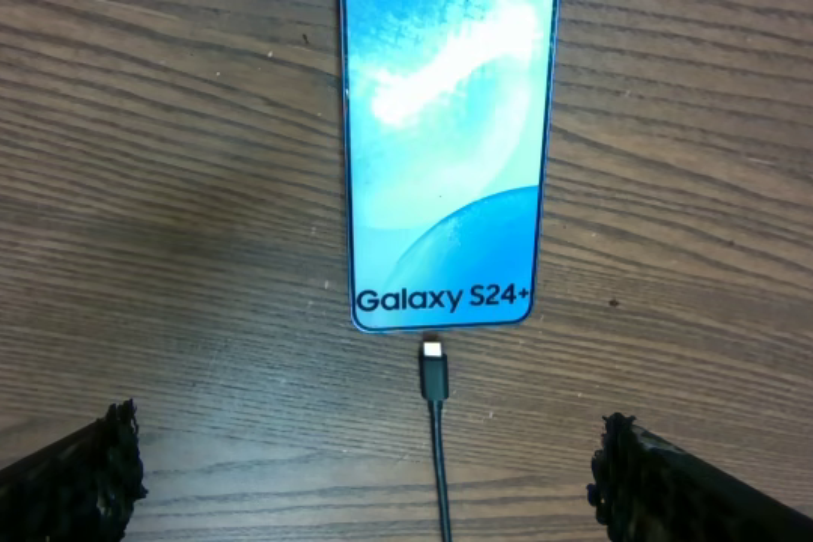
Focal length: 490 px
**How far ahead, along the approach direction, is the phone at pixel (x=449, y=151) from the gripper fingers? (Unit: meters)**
Around 0.111m

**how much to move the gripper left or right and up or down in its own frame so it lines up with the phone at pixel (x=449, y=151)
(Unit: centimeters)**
Right by 2.8cm; up by 3.3cm

